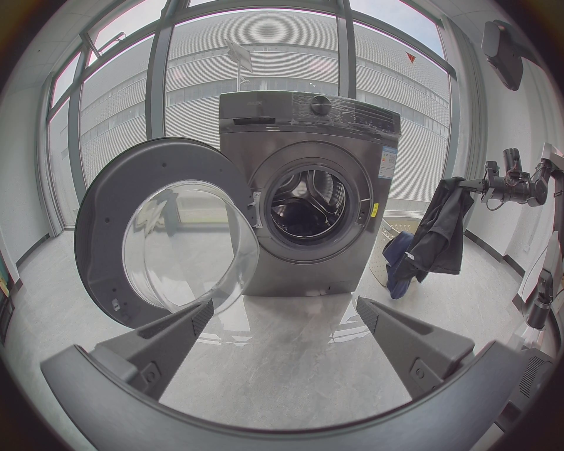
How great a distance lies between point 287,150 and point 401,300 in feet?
3.08

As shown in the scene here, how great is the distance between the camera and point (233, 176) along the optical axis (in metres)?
0.36

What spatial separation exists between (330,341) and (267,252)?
0.46 m

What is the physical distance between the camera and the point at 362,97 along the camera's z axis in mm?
928

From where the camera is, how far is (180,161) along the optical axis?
0.23 m

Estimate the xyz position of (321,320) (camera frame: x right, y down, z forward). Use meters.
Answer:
(0.177, 0.433, 0.609)

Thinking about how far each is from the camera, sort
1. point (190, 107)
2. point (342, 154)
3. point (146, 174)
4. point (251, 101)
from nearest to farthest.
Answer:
1. point (146, 174)
2. point (251, 101)
3. point (342, 154)
4. point (190, 107)

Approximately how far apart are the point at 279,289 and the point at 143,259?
586 mm

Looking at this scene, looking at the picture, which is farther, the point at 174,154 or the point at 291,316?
the point at 291,316

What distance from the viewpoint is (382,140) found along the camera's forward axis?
399 mm

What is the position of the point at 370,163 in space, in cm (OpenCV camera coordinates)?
(29.1, -20.2, 43.7)

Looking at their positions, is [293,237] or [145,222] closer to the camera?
[145,222]

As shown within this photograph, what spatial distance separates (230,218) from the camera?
1.151ft

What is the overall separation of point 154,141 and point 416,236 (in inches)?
25.86

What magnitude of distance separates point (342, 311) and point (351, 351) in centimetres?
20.2

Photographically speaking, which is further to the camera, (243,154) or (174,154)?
(243,154)

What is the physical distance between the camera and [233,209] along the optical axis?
1.113ft

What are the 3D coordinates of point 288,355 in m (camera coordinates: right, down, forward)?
(0.027, 0.498, 0.474)

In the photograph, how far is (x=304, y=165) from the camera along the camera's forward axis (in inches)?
17.53

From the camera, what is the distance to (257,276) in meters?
0.65

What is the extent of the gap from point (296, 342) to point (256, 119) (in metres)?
0.80

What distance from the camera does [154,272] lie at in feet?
0.75

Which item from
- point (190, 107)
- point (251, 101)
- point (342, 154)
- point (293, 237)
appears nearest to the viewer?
point (251, 101)
